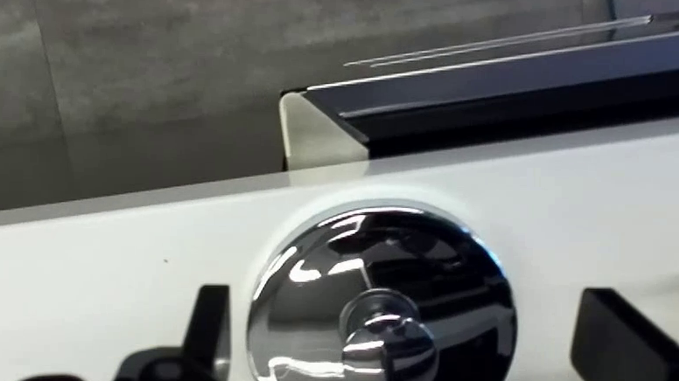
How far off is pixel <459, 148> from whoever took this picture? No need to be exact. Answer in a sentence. From where the picture was taken, pixel <459, 148> is about 34 cm away.
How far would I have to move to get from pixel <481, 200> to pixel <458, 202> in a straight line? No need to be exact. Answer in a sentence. The segment joining pixel <481, 200> and pixel <458, 202> has a length of 1 cm.
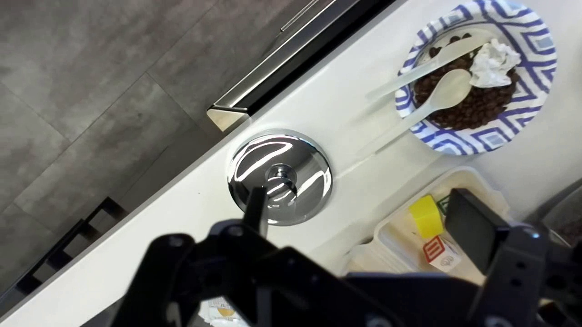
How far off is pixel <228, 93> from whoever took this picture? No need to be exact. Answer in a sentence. From where the picture was taken, pixel <228, 93> is about 42 cm away.
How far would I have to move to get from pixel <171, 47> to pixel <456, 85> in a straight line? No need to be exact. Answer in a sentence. The segment joining pixel <171, 47> and pixel <456, 85> has a length of 107 cm.
